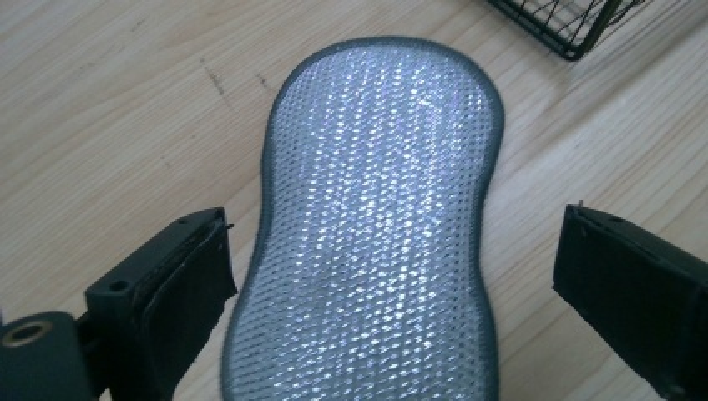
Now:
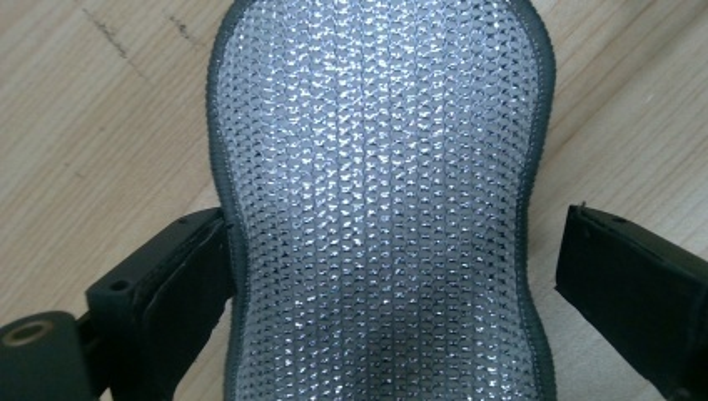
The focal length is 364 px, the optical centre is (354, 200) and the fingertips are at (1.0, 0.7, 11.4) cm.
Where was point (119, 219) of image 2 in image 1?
[185, 197]
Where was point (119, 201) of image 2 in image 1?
[189, 184]
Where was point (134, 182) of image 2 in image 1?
[204, 173]
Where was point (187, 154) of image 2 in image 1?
[246, 157]
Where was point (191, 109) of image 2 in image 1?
[255, 129]
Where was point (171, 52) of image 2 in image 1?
[252, 94]
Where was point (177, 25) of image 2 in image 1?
[260, 79]
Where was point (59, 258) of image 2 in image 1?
[132, 221]
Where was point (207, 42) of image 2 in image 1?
[277, 89]
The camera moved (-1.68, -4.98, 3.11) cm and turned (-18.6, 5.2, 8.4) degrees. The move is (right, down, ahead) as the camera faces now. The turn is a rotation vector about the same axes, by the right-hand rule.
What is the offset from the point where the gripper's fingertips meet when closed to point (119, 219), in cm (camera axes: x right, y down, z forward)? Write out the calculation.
Match in image 1: (185, 197)
Lens distortion: small
Corrected for the turn = (185, 197) rotated by (18.6, -5.2, -8.4) degrees = (126, 102)
Disparity in y = 102 - 219 = -117 px
Pixels from centre = 102 - 200 = -98 px
Depth = (focal length * move down - pixels from centre * move ahead) / disparity = (364 * (-4.98) - (-98) * 3.11) / (-117) = (-1812.72 - (-304.78)) / (-117) = -1507.94 / (-117) = 12.9 cm
Right of the camera = (x - centre x) * depth / focal length = (119 - 354) * 12.9 / 364 = -8.3 cm
Down from the camera = (y - centre y) * depth / focal length = (219 - 200) * 12.9 / 364 = 0.7 cm
Offset = (right, down, depth) - fingertips = (-8.3, 0.7, 12.9) - (1.0, 0.7, 11.4) = (-9.3, 0.0, 1.5) cm
Would the fingertips close on that exact spot? no
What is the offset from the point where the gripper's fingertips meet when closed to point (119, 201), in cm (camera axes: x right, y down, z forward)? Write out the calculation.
Match in image 1: (189, 184)
Lens distortion: small
Corrected for the turn = (189, 184) rotated by (18.6, -5.2, -8.4) degrees = (126, 87)
Disparity in y = 87 - 201 = -114 px
Pixels from centre = 87 - 200 = -113 px
Depth = (focal length * move down - pixels from centre * move ahead) / disparity = (364 * (-4.98) - (-113) * 3.11) / (-114) = (-1812.72 - (-351.43)) / (-114) = -1461.29 / (-114) = 12.8 cm
Right of the camera = (x - centre x) * depth / focal length = (119 - 354) * 12.8 / 364 = -8.3 cm
Down from the camera = (y - centre y) * depth / focal length = (201 - 200) * 12.8 / 364 = 0.0 cm
Offset = (right, down, depth) - fingertips = (-8.3, 0.0, 12.8) - (1.0, 0.7, 11.4) = (-9.3, -0.7, 1.4) cm
Would the fingertips close on that exact spot? no
